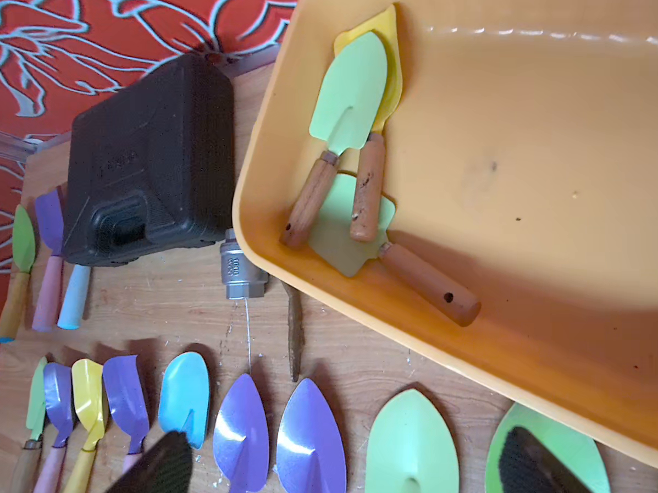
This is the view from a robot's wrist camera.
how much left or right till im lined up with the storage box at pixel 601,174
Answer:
6.7 inches to the right
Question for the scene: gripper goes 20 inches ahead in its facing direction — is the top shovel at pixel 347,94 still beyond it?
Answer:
No
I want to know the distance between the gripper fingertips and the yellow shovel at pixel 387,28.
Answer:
12.6 inches
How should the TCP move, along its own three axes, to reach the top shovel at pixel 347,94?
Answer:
0.1 inches to the left, then 1.9 inches up, then 11.7 inches forward
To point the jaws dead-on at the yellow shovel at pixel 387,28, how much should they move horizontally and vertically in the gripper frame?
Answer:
1.3 inches to the right, then 3.8 inches up
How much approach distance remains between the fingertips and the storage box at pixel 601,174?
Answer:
7.2 inches
